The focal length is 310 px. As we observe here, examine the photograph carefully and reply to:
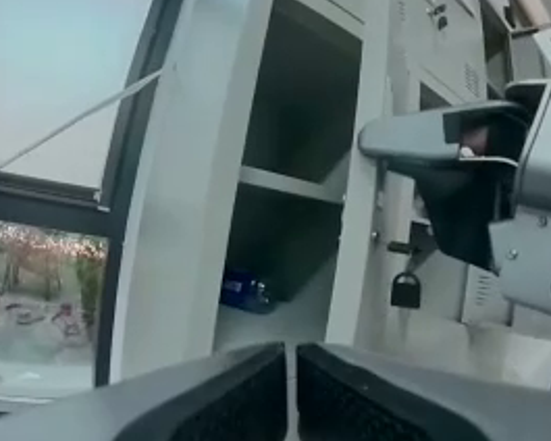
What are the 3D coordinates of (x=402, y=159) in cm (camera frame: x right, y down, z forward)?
(7.8, -3.7, 18.1)

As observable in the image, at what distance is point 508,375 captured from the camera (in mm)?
744

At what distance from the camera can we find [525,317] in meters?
0.489

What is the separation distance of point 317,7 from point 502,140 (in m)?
0.318

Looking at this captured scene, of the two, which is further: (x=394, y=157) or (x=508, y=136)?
(x=394, y=157)

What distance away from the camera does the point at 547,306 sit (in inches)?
4.78

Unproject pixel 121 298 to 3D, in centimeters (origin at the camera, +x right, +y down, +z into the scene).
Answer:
(-44.0, 22.8, 85.1)

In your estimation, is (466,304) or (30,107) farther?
(30,107)

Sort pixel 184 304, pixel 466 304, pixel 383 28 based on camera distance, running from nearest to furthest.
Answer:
pixel 383 28 < pixel 184 304 < pixel 466 304

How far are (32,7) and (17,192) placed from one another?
1.932 ft

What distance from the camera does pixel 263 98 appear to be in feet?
2.140

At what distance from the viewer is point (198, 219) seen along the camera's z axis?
11.71 inches

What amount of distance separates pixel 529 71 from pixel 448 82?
20.69 inches

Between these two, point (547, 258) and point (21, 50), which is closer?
point (547, 258)

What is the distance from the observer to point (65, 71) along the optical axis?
80.2cm

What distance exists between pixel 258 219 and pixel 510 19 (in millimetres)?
2924

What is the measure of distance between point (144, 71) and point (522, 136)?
102.3cm

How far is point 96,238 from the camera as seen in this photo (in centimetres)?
93.9

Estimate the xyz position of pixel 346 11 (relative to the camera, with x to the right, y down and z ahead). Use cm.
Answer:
(9.8, -29.1, 37.5)

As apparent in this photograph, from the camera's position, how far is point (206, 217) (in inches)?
11.56

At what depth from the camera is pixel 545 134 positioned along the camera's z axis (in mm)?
112

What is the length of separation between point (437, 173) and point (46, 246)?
112.8cm

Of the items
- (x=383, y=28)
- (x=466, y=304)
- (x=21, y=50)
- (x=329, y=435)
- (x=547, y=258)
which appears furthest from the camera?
(x=21, y=50)
